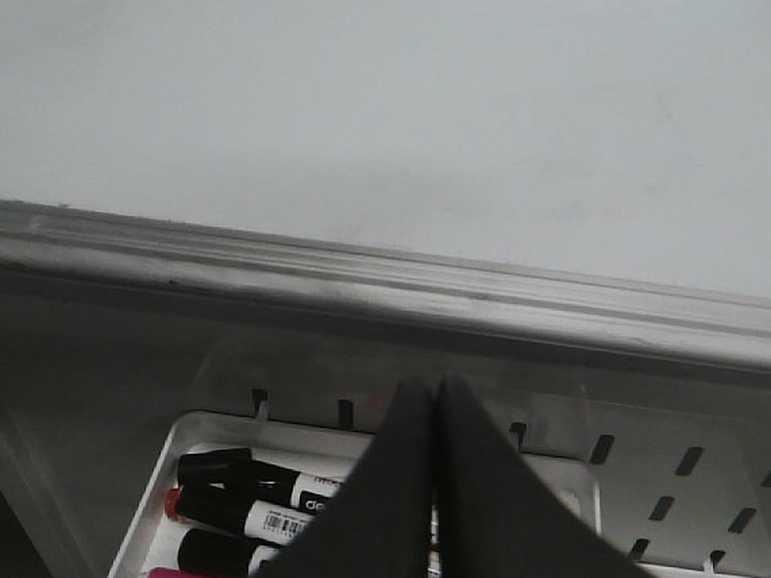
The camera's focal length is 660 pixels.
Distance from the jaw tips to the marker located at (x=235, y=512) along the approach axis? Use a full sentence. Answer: Only counting the approach direction, the marker located at (x=235, y=512) is forward of the fingertip plane by 5.0 inches.
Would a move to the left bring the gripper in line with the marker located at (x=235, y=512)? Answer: Yep.
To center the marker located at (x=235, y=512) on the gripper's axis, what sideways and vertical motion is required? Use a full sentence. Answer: The in-plane displacement from the gripper axis to the marker located at (x=235, y=512) amounts to 3.3 inches left and 5.2 inches down.
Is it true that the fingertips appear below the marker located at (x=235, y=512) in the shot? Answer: Nope.
